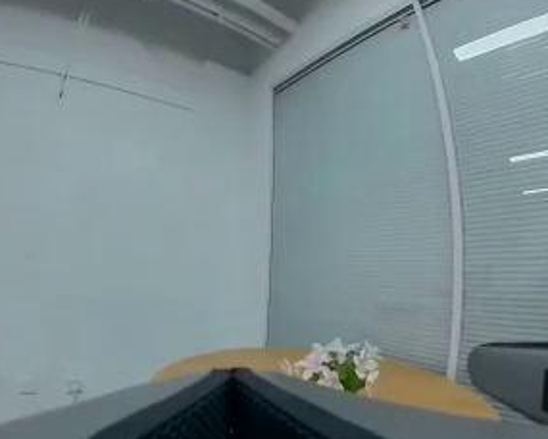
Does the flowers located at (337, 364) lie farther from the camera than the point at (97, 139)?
No

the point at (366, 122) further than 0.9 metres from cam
Yes

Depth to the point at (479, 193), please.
1.01 metres

